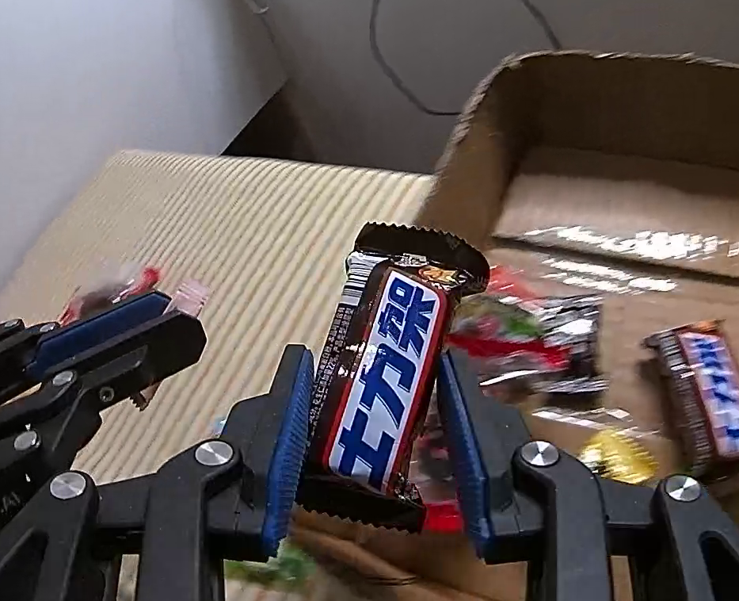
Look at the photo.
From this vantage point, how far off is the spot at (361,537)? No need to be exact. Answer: Around 19 centimeters
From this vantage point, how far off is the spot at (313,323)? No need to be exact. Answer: Around 26 centimeters
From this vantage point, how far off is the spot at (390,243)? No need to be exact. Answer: Around 13 centimeters
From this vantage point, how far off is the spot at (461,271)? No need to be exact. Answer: Around 12 centimeters
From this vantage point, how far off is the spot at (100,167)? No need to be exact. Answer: Around 46 centimeters
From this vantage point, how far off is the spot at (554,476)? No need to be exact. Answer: Around 7 centimeters
